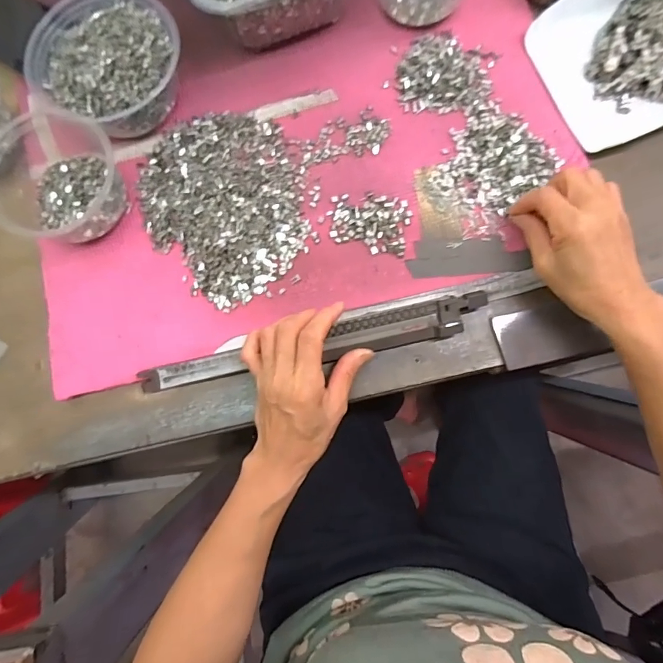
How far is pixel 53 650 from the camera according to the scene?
0.427 meters

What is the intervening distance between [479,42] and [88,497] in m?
1.012

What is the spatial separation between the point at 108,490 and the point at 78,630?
418 millimetres

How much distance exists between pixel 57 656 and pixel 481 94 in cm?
70.3

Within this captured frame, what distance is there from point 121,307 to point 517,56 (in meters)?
0.449

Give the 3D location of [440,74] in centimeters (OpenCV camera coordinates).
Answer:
(10.4, -24.4, 41.0)

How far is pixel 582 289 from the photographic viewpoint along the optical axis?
330 millimetres

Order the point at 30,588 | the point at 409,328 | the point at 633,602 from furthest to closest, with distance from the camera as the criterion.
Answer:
the point at 30,588 > the point at 633,602 > the point at 409,328

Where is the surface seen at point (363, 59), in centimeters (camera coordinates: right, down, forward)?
(3.2, -27.2, 43.1)

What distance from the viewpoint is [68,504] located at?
898 millimetres

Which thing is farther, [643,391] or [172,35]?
[172,35]

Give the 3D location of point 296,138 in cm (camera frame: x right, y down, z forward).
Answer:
(-3.4, -18.7, 41.7)

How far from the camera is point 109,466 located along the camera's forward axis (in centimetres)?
100.6

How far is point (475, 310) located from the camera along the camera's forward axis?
393 mm

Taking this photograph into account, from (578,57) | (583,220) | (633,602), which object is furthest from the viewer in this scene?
(633,602)

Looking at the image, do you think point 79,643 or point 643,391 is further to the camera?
point 79,643

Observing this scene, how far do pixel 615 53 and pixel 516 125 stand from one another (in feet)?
0.372

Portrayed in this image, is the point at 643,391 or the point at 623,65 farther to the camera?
the point at 623,65

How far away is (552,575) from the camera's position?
1.475 feet

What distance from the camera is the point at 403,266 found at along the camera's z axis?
0.392m

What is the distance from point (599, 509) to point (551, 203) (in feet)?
2.963

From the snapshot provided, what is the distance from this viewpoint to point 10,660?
393 millimetres

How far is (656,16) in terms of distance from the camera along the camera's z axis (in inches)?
15.89
